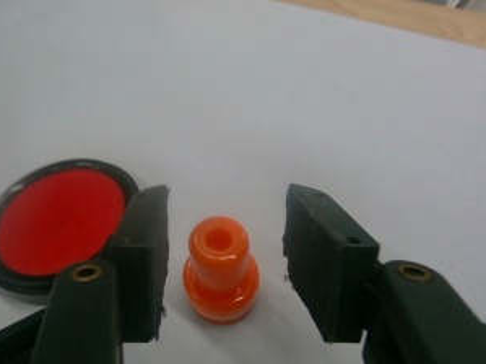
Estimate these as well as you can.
Set the gripper width for the orange spool: how wide is it in cm? 2.6 centimetres
Longest side of the orange spool — how long in cm? 3.8 centimetres
